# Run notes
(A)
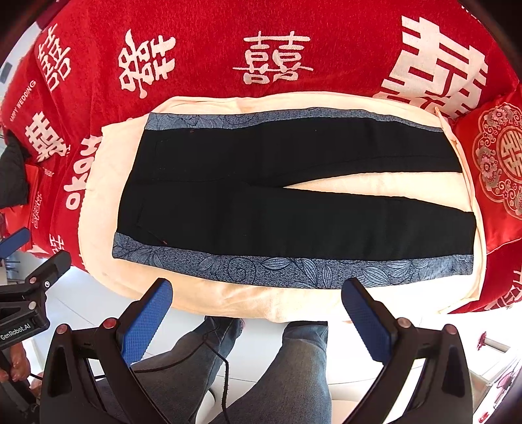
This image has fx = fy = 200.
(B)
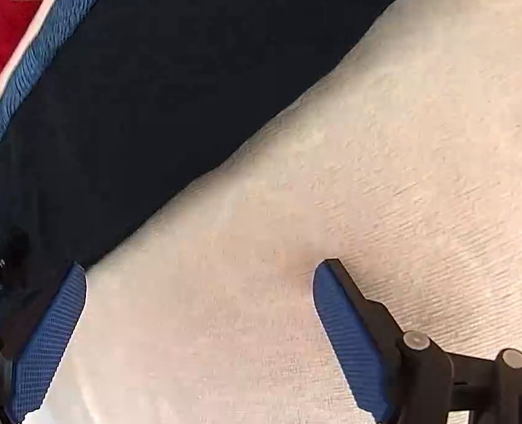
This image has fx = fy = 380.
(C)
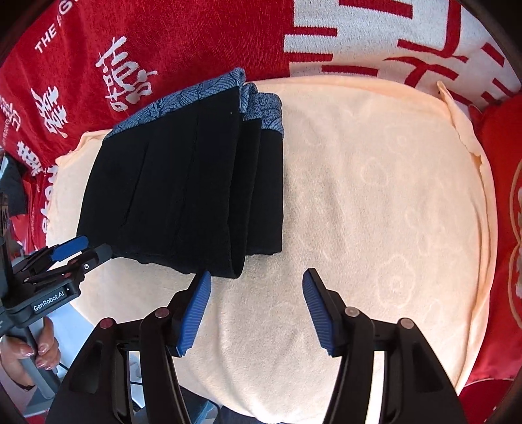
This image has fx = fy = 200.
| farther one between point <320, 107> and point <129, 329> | Point <320, 107>. |
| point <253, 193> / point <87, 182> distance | 461 mm. |
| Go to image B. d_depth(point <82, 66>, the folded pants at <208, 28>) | 44 mm. |
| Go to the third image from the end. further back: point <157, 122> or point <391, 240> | Point <157, 122>. |
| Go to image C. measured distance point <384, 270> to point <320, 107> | 184 mm. |
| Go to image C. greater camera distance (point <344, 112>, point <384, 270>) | Point <344, 112>. |
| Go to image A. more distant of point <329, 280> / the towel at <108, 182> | The towel at <108, 182>. |
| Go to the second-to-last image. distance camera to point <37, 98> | 217 mm. |
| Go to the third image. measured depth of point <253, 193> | 157 mm. |
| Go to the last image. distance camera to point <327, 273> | 169 mm. |
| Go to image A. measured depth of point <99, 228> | 416 mm. |
